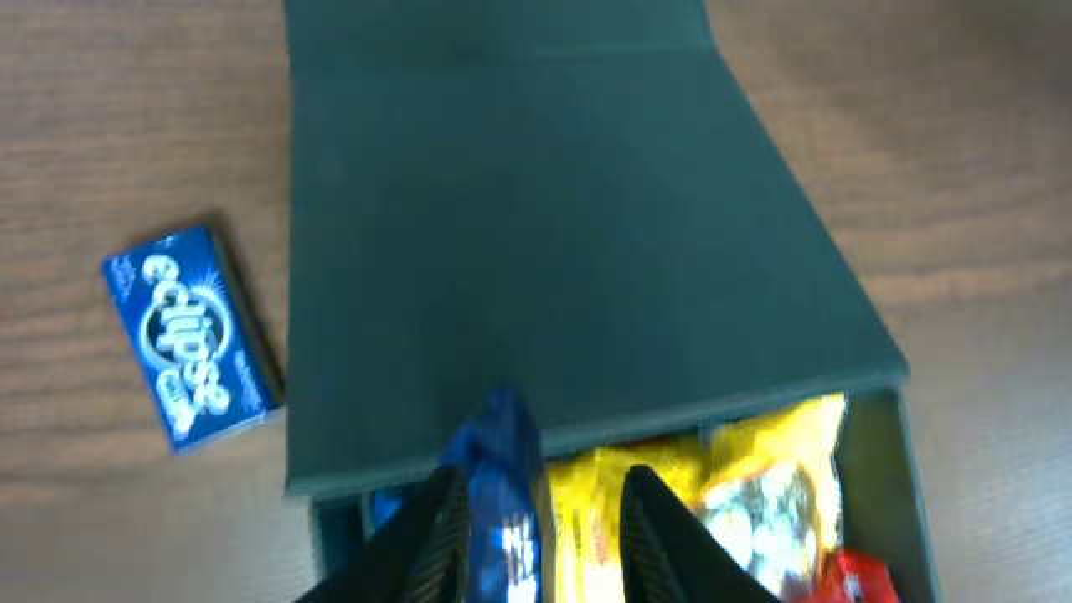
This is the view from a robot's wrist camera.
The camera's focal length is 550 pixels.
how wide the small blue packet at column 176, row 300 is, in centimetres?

3.8 cm.

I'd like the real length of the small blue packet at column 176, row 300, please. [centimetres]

7.5 cm.

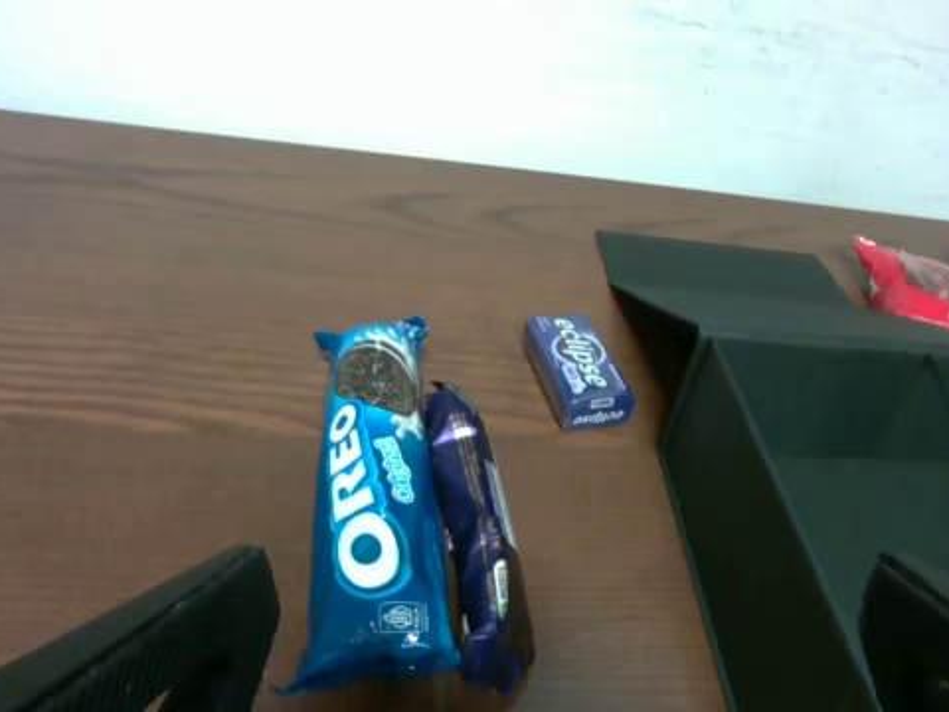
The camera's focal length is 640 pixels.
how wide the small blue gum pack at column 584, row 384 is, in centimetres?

4.1 cm.

